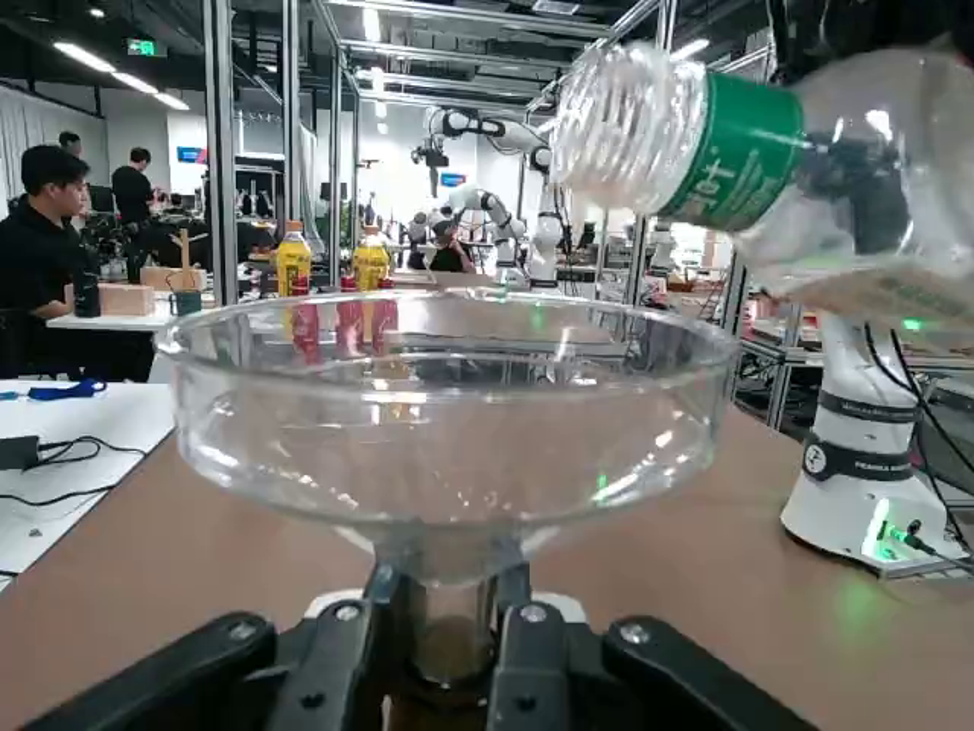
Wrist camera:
[request] would 30 mm of forward travel leave the gripper short of the label near (752, 140)
(yes/no)
[reply] Yes
[request] How much should the claw move across and up or down to aim at the drink near (837, 174)?
[reply] I'd say 125 mm to the right and 112 mm up.
[request] Sideways adjustment for the label near (752, 140)?
[reply] 95 mm to the right, roughly.
[request] Where is the label near (752, 140) vertically relative to where my hand is pointing, in the wrist camera image?
[reply] Should be 122 mm up.
[request] Forward gap along the gripper's pointing direction between gripper tips and the drink near (837, 174)?
[reply] Estimated 59 mm.
